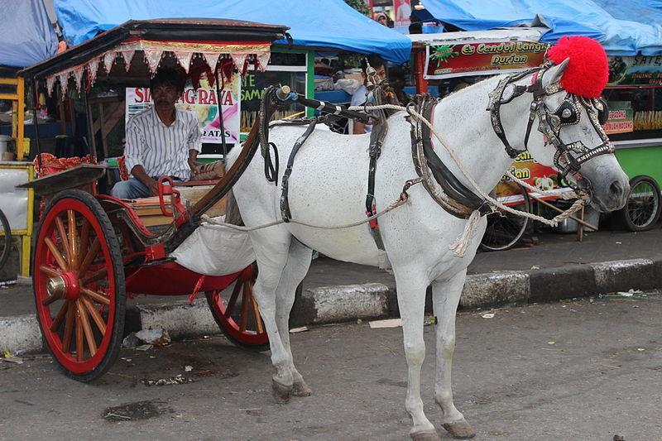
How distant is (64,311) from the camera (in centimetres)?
525

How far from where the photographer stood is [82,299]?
5078mm

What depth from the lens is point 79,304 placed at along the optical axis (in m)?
5.08

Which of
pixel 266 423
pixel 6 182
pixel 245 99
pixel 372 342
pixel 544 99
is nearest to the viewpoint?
pixel 544 99

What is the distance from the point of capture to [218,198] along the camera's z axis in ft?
16.0

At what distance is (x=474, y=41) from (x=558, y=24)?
1.58 meters

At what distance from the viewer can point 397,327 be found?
6.55m

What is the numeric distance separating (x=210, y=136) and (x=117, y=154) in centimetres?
100

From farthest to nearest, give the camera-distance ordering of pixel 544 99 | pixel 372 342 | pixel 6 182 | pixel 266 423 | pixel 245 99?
pixel 245 99, pixel 6 182, pixel 372 342, pixel 266 423, pixel 544 99

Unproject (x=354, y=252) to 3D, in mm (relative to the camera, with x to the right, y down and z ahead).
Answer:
(123, 169, 4434)

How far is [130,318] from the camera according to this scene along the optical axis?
6.04m

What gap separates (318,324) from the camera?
661cm

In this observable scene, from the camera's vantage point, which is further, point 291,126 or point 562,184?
point 562,184

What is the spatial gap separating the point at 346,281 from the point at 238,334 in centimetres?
189

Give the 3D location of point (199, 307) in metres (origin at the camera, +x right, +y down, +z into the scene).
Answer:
(-0.96, 0.63, 6.20)

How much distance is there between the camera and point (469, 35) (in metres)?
9.48

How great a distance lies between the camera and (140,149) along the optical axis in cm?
587

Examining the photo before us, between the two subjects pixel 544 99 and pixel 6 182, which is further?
pixel 6 182

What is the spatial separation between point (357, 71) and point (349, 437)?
7017 mm

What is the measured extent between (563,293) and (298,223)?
381 cm

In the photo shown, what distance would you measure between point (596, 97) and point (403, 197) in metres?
0.96

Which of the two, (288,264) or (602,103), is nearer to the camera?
(602,103)

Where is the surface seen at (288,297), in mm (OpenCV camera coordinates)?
(-255, 461, 5082)
